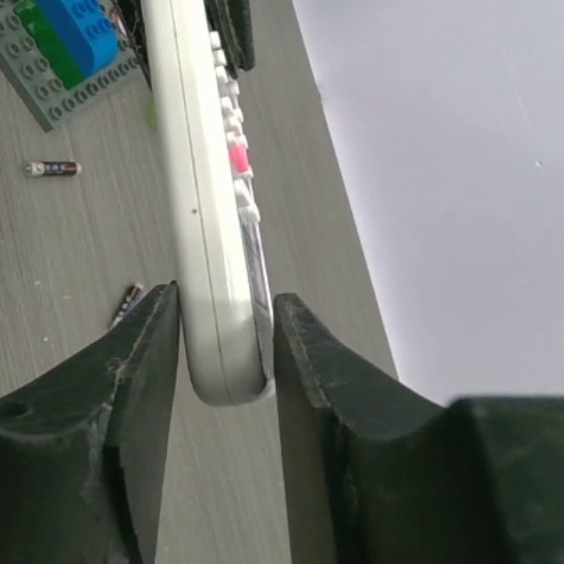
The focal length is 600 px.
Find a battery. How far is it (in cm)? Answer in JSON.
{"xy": [46, 167], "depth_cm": 39.0}
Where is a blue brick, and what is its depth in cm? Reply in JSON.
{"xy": [70, 7], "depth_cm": 39.2}
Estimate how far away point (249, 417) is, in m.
0.501
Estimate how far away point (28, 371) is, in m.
0.345
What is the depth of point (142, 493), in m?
0.093
